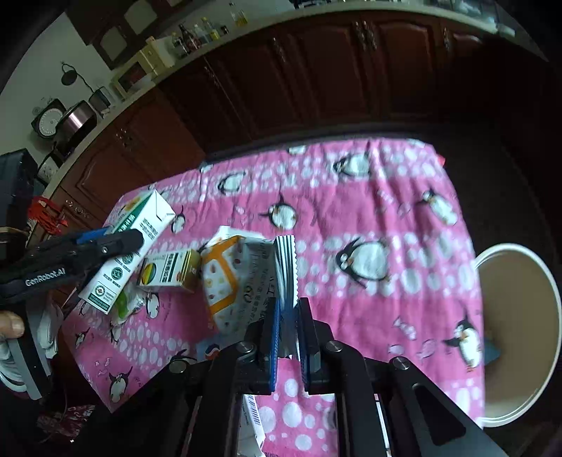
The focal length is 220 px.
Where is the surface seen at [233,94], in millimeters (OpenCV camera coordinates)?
(-284, -874, 969)

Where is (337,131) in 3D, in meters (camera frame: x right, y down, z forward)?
(0.313, -0.698, 1.113)

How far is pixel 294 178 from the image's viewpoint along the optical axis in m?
0.28

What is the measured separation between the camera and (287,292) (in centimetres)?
12.0

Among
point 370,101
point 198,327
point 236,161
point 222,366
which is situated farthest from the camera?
point 370,101

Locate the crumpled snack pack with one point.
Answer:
(242, 281)

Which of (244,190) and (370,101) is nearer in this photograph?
(244,190)

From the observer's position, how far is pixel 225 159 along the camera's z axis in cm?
138.4

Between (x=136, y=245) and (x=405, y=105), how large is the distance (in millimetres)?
1293

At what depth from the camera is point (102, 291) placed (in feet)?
0.43

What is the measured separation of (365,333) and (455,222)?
14.8 centimetres

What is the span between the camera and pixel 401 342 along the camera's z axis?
0.470 ft

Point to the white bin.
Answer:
(520,334)

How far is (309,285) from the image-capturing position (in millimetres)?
202

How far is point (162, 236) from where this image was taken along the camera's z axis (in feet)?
1.10

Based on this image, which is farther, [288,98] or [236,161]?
[288,98]

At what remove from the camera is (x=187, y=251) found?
9.79 inches

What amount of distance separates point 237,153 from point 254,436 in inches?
59.52

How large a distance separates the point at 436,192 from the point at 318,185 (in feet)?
0.48
